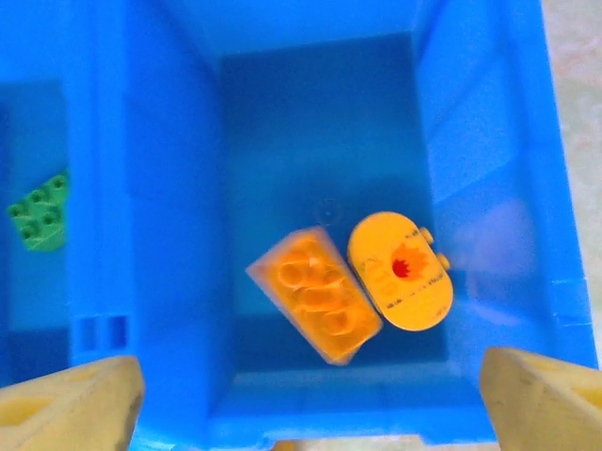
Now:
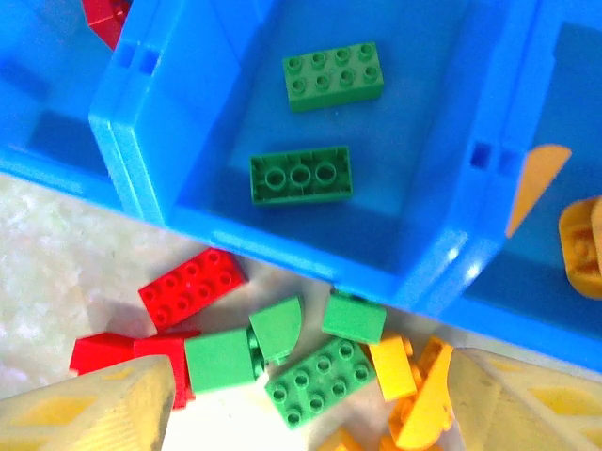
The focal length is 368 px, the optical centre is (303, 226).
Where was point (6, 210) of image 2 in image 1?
out of view
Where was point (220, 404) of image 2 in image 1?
out of view
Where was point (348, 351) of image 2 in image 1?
out of view
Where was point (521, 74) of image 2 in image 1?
[100, 225]
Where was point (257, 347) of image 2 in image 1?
out of view
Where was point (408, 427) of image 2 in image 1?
out of view
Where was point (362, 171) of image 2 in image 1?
hidden
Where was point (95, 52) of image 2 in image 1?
out of view
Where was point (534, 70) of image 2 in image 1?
[111, 216]
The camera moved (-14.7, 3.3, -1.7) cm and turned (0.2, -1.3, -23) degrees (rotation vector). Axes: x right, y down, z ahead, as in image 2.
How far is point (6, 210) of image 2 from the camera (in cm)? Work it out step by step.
Match in image 1: out of view, so can't triangulate
Depth by eye ≈ 27.2 cm
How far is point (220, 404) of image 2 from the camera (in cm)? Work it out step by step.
Match in image 1: out of view, so can't triangulate
Depth by eye ≈ 24.3 cm
